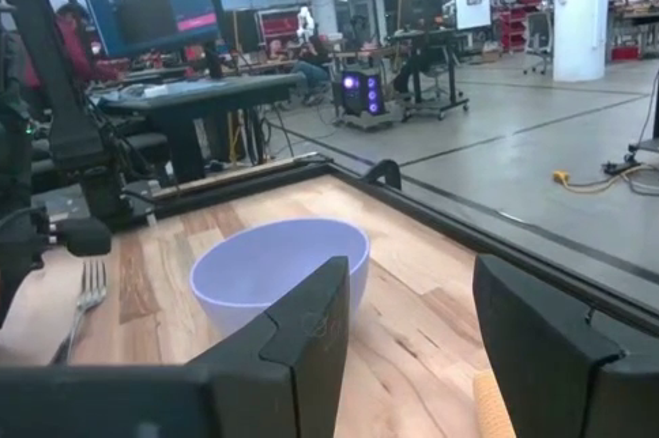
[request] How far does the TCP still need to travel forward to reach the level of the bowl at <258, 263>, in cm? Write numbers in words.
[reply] Twenty-eight centimetres.
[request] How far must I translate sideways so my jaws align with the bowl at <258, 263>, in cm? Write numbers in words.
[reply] Twelve centimetres left.
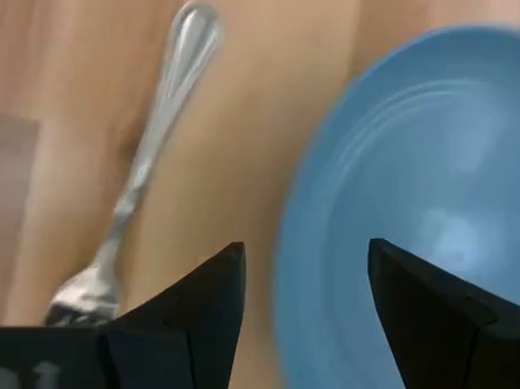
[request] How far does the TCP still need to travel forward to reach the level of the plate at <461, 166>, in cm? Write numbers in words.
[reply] Ten centimetres.
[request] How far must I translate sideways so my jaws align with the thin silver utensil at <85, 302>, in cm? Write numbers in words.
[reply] Nine centimetres left.
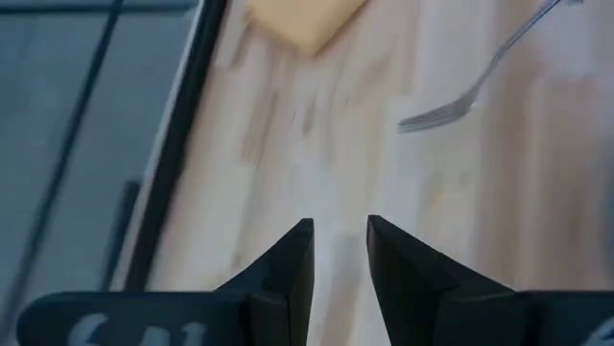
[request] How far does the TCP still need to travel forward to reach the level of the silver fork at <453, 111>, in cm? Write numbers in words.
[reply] Twenty-one centimetres.
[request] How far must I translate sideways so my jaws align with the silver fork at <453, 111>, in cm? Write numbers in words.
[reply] Thirteen centimetres right.
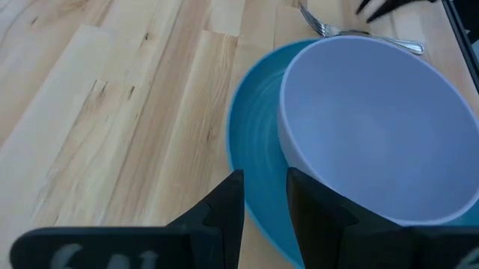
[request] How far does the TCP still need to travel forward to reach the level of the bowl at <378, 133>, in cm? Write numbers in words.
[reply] Twelve centimetres.
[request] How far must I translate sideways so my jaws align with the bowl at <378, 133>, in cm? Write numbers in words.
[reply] Twelve centimetres right.
